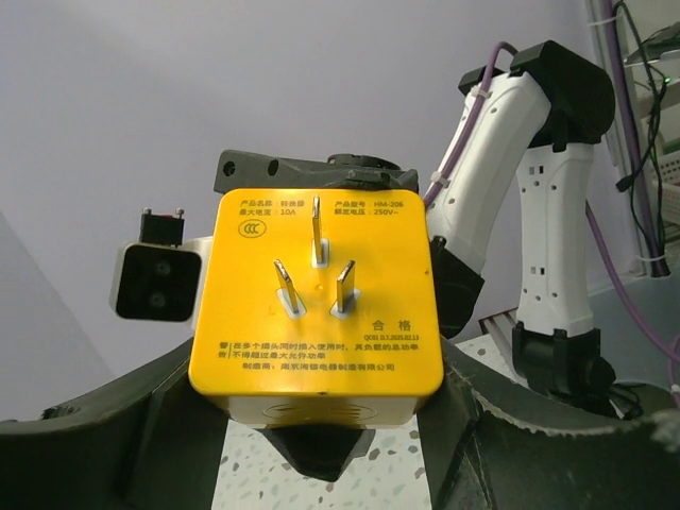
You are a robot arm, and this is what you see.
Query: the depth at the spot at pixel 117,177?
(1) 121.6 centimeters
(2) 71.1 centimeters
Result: 2
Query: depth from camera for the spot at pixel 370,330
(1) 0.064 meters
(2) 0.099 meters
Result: 2
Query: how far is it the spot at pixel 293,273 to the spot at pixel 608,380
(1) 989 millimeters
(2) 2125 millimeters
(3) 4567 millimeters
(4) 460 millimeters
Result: 4
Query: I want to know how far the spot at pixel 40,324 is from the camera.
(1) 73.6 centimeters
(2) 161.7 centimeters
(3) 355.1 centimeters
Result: 1
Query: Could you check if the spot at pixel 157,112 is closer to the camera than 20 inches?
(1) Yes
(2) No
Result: 2
